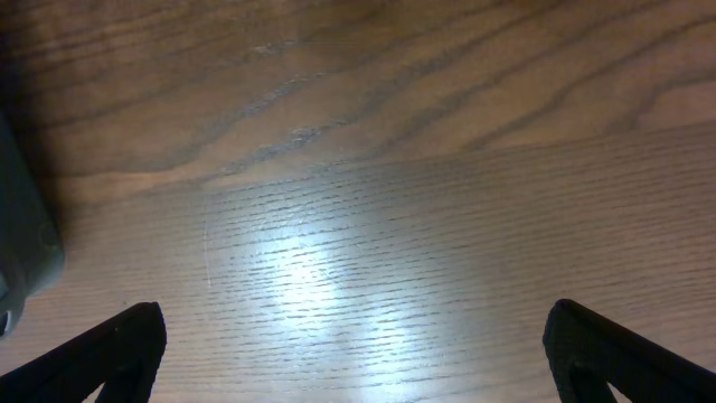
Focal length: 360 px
From where the camera stands, is point (48, 167) or point (340, 19) closer? -> point (340, 19)
From where the camera stands, is point (636, 213) or point (200, 291) closer? -> point (636, 213)
Estimate the camera's range to point (331, 99). Measure in centimetres. Leave out the unit. -> 18.2
i need the depth for point (363, 180)
Measure in centimetres. Leave out the unit. -> 19.4
Any idea how far point (559, 108) is from point (331, 99) in centimetres? Leave out the unit. -> 11.0
Tell me the distance from the viewpoint to point (559, 108). Measure in centimetres. Leave out the unit. -> 17.1
Between point (200, 291) and point (636, 213), what's the distance in centimetres? Leave out the unit. -> 25.1
How long would a straight line from point (340, 19) to point (48, 167) be in centimetres? Leave out the unit. -> 19.1
